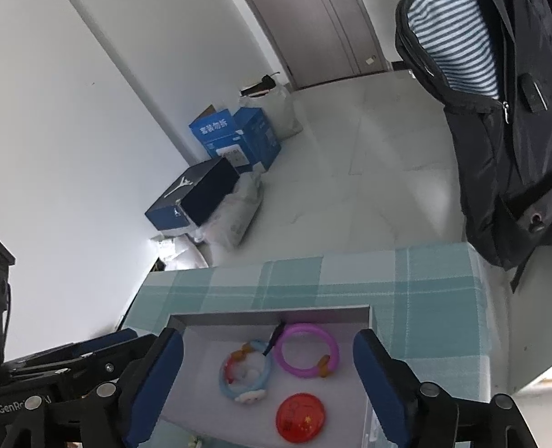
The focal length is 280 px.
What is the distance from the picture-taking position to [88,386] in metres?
0.091

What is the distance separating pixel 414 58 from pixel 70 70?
1.197 meters

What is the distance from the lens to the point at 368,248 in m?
0.805

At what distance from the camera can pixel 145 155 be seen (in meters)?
1.112

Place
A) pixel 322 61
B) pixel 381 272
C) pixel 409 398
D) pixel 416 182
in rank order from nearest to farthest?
pixel 409 398
pixel 381 272
pixel 416 182
pixel 322 61

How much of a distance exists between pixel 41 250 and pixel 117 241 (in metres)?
0.324

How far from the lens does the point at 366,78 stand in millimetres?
1864

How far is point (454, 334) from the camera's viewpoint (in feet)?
0.557

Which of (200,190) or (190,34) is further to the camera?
(190,34)

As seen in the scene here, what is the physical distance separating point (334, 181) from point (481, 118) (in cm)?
87.8

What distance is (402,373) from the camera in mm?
74

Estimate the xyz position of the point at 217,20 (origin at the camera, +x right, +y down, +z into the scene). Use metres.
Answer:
(-0.387, -1.452, 1.552)

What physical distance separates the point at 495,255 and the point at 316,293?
0.283 m

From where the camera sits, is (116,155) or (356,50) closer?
(116,155)

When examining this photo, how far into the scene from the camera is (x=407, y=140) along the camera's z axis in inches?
43.56

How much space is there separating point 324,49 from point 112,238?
2.041m

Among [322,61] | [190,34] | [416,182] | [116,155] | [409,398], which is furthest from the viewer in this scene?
[322,61]

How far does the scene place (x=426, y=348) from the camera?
0.573 feet

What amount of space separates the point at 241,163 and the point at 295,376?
4.163ft

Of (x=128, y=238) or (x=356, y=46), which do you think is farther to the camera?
(x=356, y=46)

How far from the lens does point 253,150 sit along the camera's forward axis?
4.296 feet

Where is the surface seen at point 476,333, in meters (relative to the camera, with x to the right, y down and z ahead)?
(0.154, 0.078, 0.160)

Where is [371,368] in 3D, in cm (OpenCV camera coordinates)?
(3.4, 4.9, 8.4)
